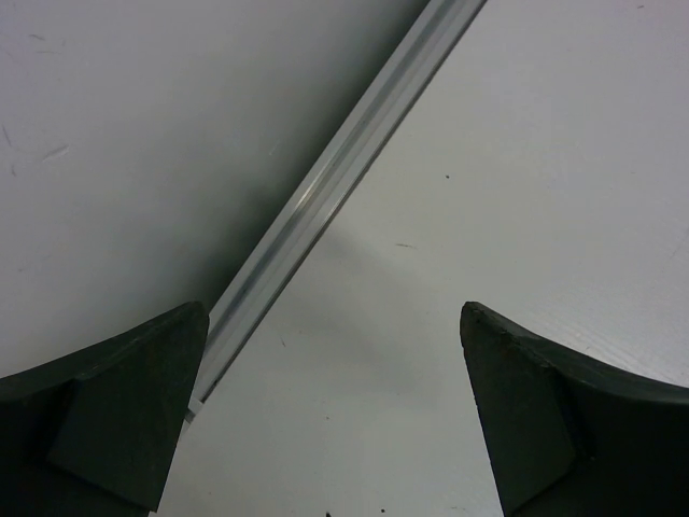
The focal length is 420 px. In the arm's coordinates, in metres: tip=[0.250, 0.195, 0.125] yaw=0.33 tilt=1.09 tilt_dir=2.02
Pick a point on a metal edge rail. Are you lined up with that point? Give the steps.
Metal edge rail: pixel (324, 194)
Where the gripper would land if lowered vertically: (383, 326)
Offset right in the image ≈ -0.043 m
Offset up in the image ≈ 0.098 m
Image right, in the arm's axes = (cos(yaw), sin(yaw)) = (cos(0.33), sin(0.33)) = (0.946, 0.324)
Image up, in the arm's axes = (-sin(yaw), cos(yaw)) = (-0.324, 0.946)
Move = offset right × image right + offset up × image up = -0.043 × (0.946, 0.324) + 0.098 × (-0.324, 0.946) = (-0.072, 0.079) m
New position = tip + move = (0.250, 0.195) + (-0.072, 0.079) = (0.178, 0.274) m
Length of the move = √((-0.072)² + 0.079²) = 0.107 m
Lined up (within 0.02 m)? 0.107 ≥ 0.02, so no
